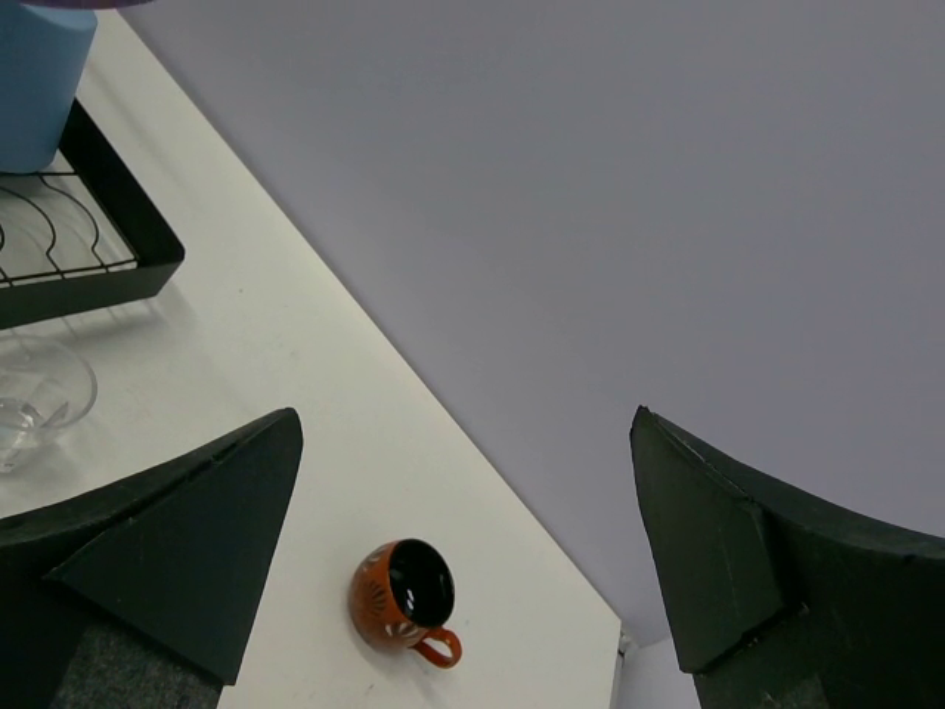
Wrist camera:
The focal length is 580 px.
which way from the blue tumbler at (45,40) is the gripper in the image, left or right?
right
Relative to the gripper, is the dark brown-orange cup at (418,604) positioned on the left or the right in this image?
left
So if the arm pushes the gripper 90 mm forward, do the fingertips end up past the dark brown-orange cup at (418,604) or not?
yep
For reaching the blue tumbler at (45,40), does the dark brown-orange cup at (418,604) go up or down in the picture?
up
